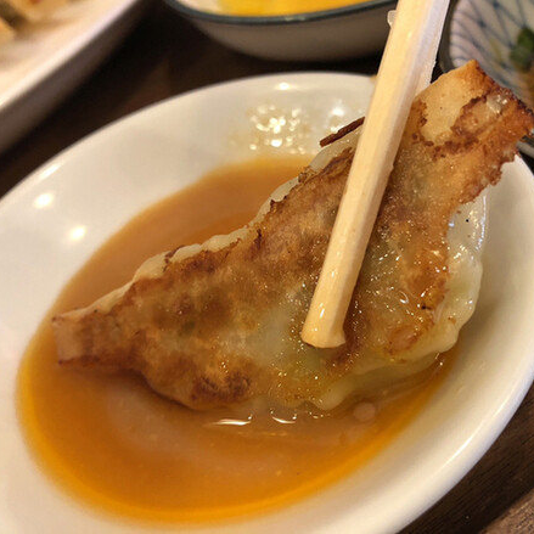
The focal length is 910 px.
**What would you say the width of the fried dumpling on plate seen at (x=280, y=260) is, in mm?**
Around 35 mm

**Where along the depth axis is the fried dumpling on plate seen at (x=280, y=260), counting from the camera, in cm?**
Around 15 cm

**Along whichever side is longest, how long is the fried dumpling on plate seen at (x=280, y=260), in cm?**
Around 8 cm

